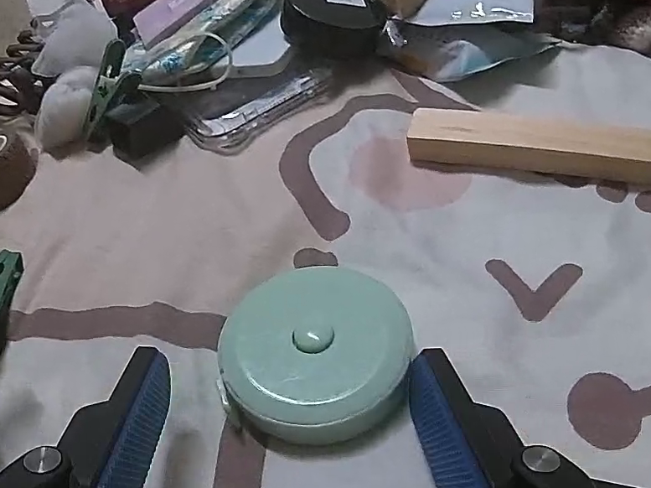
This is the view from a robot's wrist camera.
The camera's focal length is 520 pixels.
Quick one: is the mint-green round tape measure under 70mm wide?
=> yes
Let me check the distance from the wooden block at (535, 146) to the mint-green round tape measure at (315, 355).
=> 107mm
